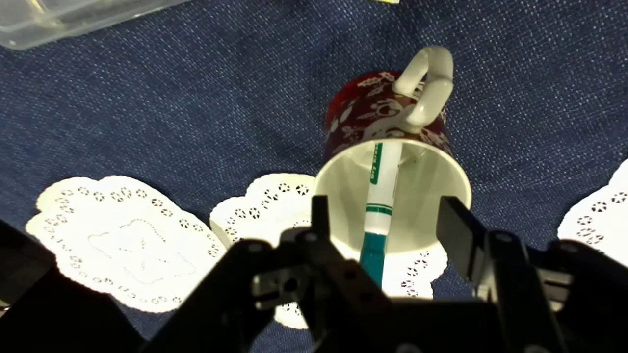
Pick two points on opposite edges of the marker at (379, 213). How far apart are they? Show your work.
Physical size ≈ 1.6 cm
Edges: (365, 211), (391, 215)
Apparent size = √((391 - 365)² + (215 - 211)²) = 26 px
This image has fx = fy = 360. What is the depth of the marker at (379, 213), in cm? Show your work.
Depth = focal length · physical size / apparent size = 360 · 1.6 / 26 = 22.2 cm
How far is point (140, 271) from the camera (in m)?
0.429
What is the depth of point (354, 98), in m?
0.237
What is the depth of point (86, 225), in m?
0.387
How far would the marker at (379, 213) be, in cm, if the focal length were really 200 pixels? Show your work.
Depth = focal length · physical size / apparent size = 200 · 1.6 / 26 = 12.3 cm
